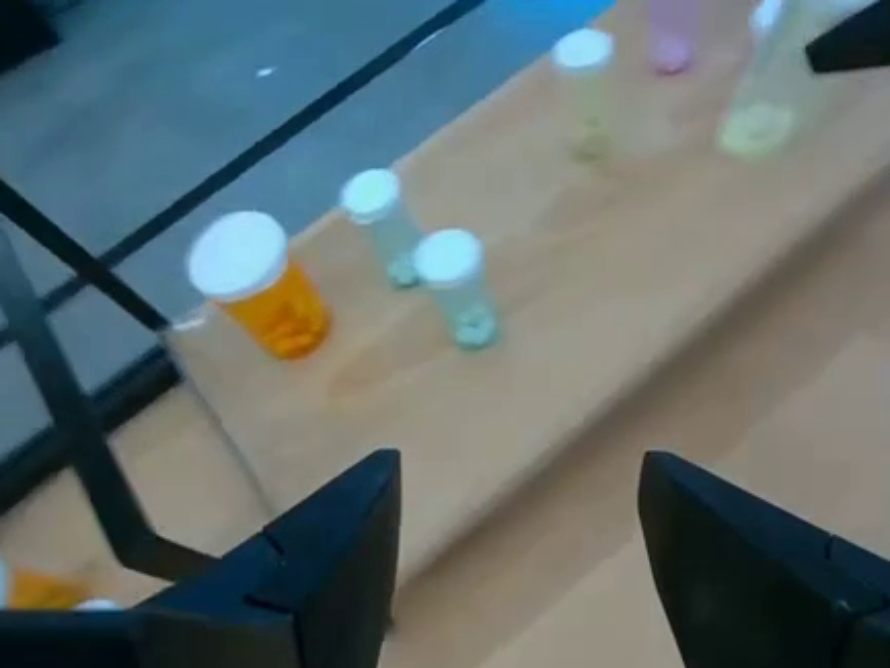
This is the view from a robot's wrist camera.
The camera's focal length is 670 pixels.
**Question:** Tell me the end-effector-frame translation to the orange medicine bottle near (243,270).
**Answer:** 0.104 m left / 0.000 m up / 0.190 m forward.

